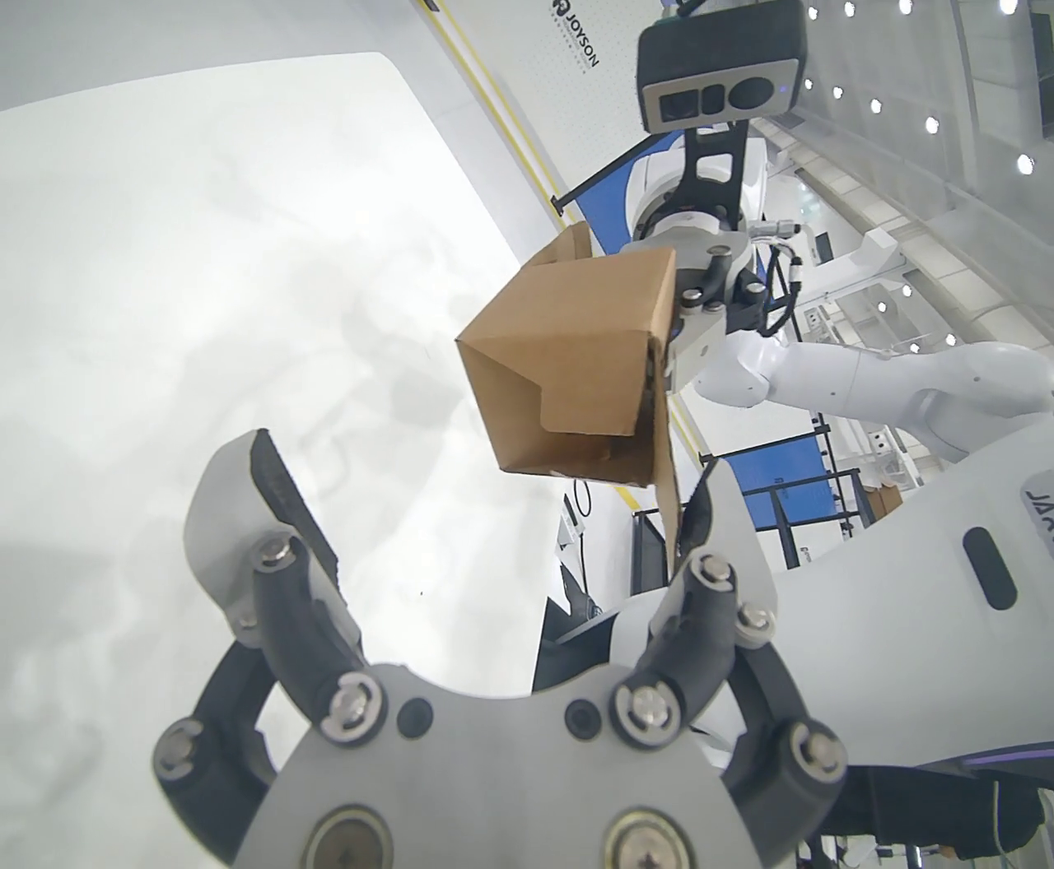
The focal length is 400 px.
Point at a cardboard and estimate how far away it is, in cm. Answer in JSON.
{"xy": [565, 354], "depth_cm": 15.2}
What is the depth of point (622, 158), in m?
2.505
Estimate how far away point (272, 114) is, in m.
0.334
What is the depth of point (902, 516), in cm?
36.6
